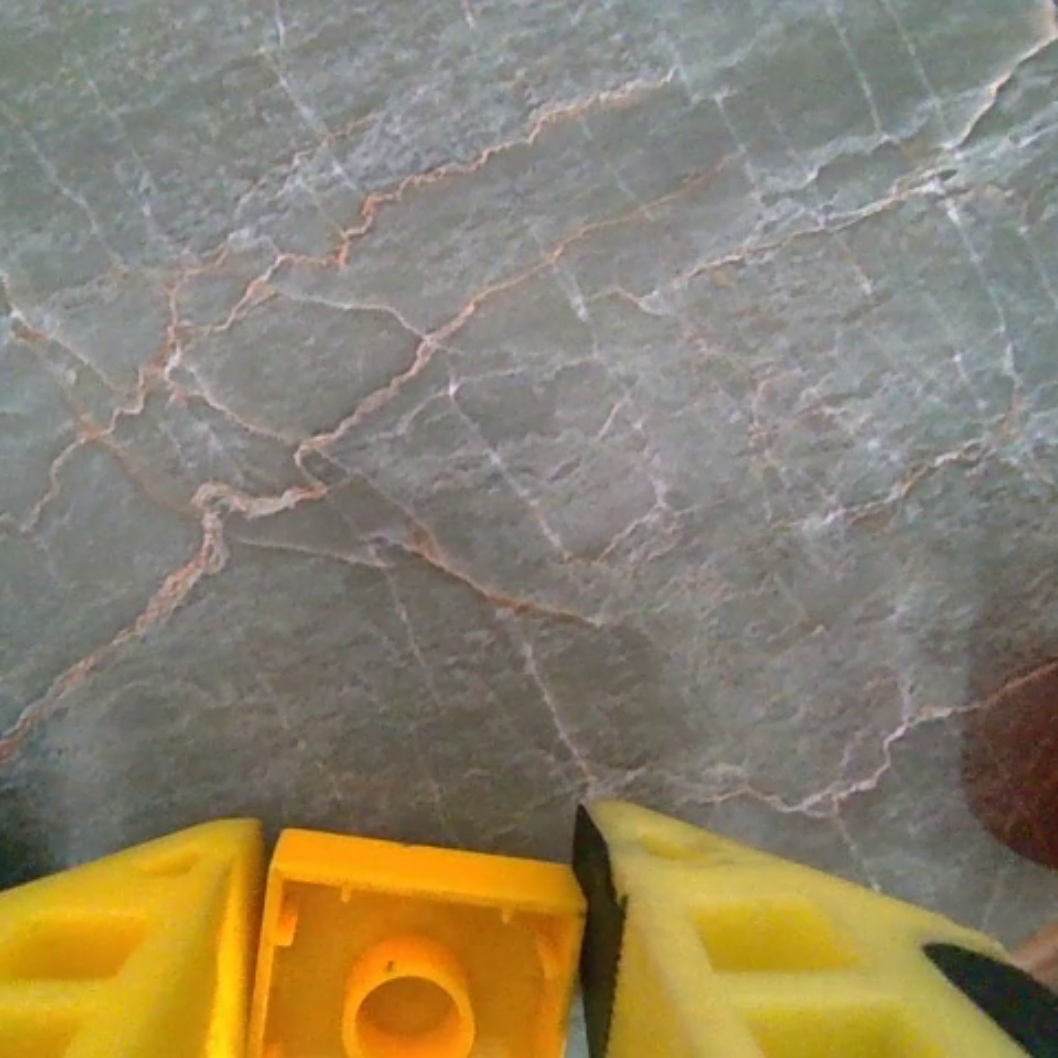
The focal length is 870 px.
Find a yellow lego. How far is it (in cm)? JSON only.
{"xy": [402, 948], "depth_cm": 8.6}
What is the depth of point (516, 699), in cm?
9.7
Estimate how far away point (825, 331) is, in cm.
9.5
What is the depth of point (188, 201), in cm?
9.3
